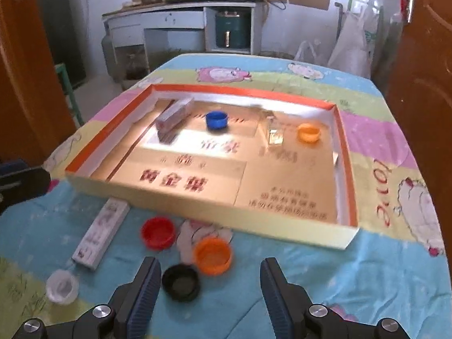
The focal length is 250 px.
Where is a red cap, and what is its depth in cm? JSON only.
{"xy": [157, 232], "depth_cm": 22.0}
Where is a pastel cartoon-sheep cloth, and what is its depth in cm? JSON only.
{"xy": [394, 172], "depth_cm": 26.6}
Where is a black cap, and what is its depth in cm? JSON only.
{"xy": [181, 282], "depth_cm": 18.2}
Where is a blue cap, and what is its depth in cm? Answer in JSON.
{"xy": [216, 120], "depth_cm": 33.4}
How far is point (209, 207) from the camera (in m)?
0.207
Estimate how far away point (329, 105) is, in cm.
31.7
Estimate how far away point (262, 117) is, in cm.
32.1
